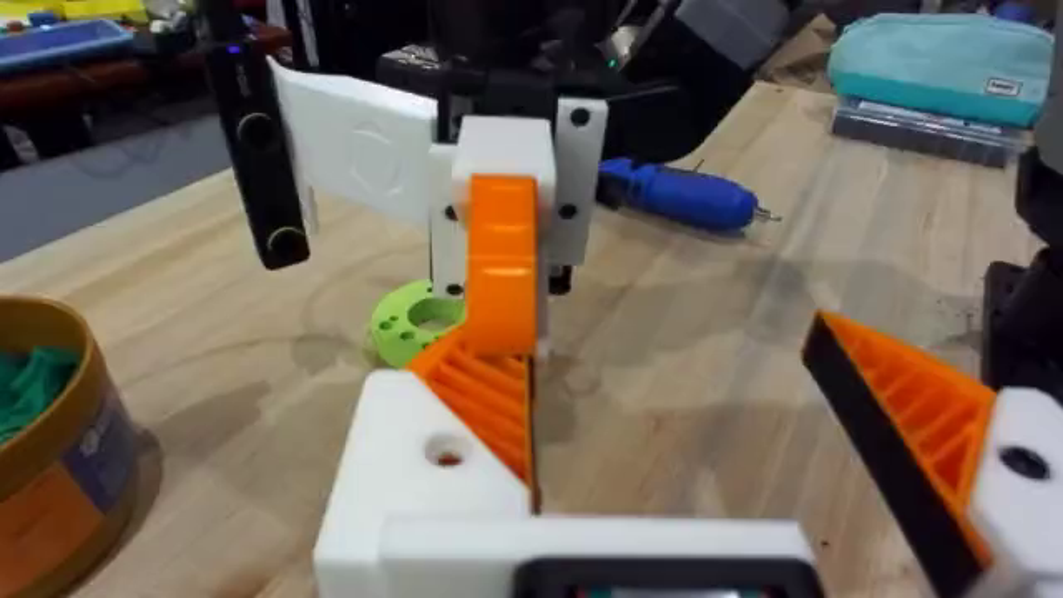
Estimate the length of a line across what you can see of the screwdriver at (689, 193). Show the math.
Real size ≈ 4.6 cm
Endpoints: (682, 222), (695, 172)
Size in the image = √((695 - 682)² + (222 - 172)²) = 52 px
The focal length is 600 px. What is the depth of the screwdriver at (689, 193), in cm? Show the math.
Distance from the camera = focal length × real size / size in the image = 600 × 4.6 / 52 = 53.1 cm
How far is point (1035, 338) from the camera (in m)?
0.403
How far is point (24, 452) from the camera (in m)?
0.240
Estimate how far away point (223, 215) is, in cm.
57.0
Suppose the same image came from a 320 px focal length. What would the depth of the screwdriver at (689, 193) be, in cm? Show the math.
Distance from the camera = focal length × real size / size in the image = 320 × 4.6 / 52 = 28.3 cm
